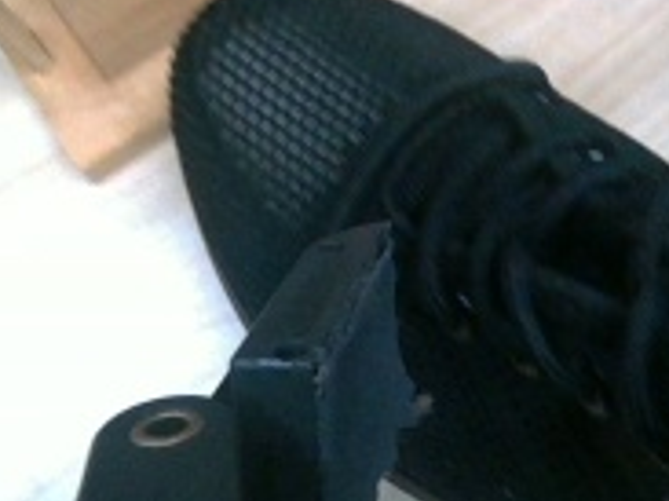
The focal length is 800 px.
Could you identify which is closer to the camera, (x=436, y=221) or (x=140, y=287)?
(x=436, y=221)

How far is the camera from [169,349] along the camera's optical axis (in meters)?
0.238

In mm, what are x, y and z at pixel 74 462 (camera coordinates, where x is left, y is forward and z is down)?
(68, 232, 58)

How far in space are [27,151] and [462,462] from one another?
17.3 cm

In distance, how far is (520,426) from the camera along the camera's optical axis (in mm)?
160

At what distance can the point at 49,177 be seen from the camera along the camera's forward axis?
0.870ft

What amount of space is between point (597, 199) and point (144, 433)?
0.329 ft

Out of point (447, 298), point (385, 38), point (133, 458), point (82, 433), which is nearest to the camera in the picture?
point (133, 458)

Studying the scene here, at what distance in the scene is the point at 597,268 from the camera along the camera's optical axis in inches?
5.61

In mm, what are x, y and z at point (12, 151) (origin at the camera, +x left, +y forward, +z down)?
(97, 271, -30)

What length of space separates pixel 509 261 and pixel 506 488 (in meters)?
0.052

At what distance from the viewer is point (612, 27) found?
0.798ft

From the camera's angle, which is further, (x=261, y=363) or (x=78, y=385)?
(x=78, y=385)

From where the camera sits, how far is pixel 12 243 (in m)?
0.260

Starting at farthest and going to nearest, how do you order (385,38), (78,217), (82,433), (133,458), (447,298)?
1. (78,217)
2. (82,433)
3. (385,38)
4. (447,298)
5. (133,458)

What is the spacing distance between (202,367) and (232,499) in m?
0.171

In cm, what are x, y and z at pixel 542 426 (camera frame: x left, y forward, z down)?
(-4.2, 15.7, 3.6)

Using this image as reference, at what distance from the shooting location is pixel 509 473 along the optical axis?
0.543 ft

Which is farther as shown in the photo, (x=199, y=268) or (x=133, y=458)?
(x=199, y=268)

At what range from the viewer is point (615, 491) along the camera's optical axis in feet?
0.489

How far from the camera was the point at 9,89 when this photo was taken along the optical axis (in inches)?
11.00

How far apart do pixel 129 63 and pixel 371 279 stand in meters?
0.196
